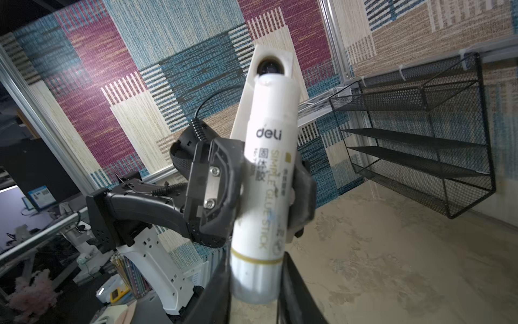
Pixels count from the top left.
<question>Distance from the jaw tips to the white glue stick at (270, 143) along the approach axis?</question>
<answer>Approximately 11 mm</answer>
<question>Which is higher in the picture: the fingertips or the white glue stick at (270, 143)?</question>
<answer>The white glue stick at (270, 143)</answer>
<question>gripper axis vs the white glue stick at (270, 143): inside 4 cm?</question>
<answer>Nope</answer>
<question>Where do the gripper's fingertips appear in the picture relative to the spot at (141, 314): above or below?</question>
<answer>Above</answer>
